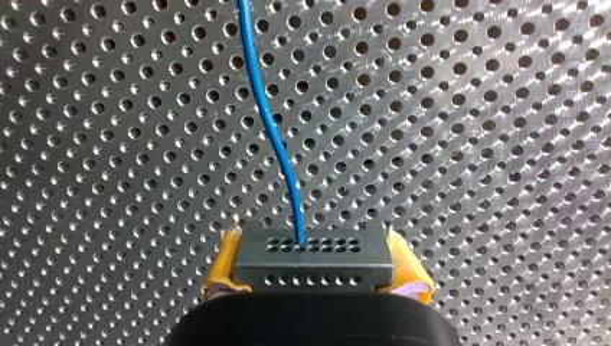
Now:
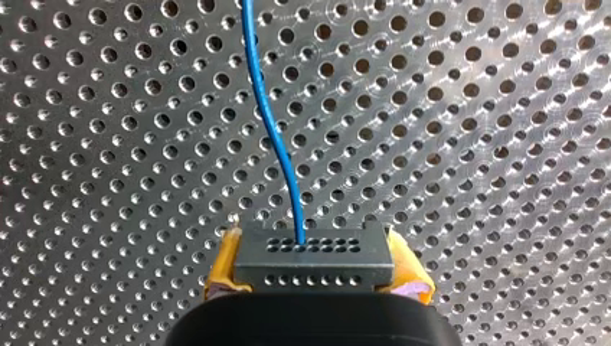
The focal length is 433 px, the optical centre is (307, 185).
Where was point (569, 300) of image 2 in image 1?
[576, 304]
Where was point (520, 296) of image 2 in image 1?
[532, 300]
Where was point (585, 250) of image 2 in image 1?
[590, 259]
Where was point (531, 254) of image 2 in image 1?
[541, 263]
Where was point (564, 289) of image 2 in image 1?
[571, 293]
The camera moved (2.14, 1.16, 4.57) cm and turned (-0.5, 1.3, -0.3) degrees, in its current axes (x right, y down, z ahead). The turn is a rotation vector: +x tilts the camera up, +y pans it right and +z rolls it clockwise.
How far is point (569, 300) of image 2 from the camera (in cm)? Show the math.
Same point in image 1: (576, 304)
Lens distortion: small
With the camera's turn undone = (576, 304) rotated by (0.5, -1.3, 0.3) degrees = (561, 300)
Shift in x = 561 - 569 = -8 px, too small to triangulate
Estimated depth ~ 31.5 cm
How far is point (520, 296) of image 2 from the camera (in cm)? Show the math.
Same point in image 1: (532, 300)
Lens distortion: small
With the camera's turn undone = (532, 300) rotated by (0.5, -1.3, 0.3) degrees = (519, 296)
Shift in x = 519 - 520 = -1 px, too small to triangulate
Estimated depth ~ 31.1 cm
